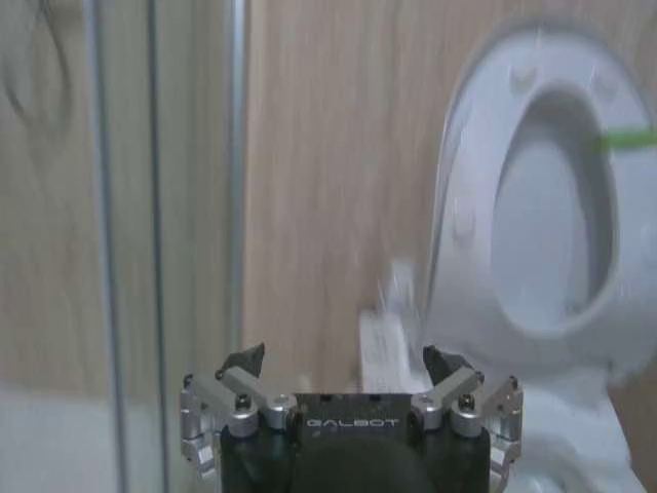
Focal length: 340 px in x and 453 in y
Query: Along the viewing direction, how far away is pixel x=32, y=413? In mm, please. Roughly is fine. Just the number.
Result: 872
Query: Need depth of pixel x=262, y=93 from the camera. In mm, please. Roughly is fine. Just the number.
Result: 803
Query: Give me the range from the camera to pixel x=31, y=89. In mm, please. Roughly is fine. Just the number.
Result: 813
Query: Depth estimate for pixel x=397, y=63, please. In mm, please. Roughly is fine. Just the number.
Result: 792
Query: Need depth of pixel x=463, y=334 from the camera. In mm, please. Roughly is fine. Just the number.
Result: 512
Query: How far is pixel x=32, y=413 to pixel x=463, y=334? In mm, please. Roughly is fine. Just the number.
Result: 1063
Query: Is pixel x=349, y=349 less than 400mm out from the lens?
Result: no
